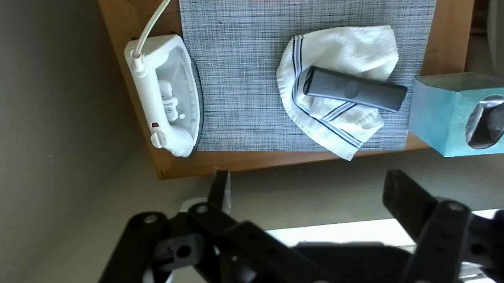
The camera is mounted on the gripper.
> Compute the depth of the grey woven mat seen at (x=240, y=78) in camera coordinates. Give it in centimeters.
It's 56.4 centimeters away.
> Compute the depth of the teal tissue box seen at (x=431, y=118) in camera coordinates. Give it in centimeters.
It's 51.7 centimeters away.
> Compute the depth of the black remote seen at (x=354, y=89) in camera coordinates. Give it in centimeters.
It's 51.3 centimeters away.
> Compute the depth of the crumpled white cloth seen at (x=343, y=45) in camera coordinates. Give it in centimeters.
It's 50.3 centimeters away.
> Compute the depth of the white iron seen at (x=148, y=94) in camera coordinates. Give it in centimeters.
It's 45.8 centimeters away.
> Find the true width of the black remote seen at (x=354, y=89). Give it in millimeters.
It measures about 47 millimeters.
